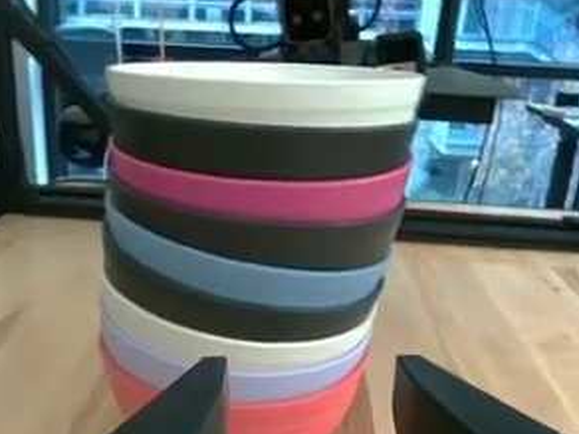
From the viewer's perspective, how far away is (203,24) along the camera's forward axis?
3.607m

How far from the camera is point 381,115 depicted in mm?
270

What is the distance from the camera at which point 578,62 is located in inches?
150.75

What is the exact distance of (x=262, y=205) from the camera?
0.860ft

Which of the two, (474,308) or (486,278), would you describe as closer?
(474,308)

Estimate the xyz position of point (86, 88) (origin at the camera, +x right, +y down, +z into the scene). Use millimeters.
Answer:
(-233, -147, 743)

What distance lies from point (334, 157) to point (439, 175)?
3.243 m

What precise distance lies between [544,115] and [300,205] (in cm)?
273.5

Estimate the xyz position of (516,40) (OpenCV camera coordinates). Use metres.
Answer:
(1.281, -0.991, 3.811)

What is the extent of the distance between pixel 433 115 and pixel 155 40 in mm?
2792

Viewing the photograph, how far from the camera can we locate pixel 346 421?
0.411 meters

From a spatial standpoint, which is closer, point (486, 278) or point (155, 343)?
point (155, 343)

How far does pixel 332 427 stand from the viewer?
340 mm

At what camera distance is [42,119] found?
0.788 metres

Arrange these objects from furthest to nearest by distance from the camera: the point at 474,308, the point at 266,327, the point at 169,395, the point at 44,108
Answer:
1. the point at 44,108
2. the point at 474,308
3. the point at 266,327
4. the point at 169,395

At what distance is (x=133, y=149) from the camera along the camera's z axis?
0.274 meters

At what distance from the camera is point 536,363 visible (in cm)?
50.4

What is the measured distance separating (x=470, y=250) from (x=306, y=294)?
0.512 metres

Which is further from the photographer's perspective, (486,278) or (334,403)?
(486,278)

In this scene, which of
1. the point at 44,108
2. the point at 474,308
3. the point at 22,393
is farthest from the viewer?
the point at 44,108

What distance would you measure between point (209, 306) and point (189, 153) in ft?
0.217

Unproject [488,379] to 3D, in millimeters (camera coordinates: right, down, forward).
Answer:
(147, 121, 475)
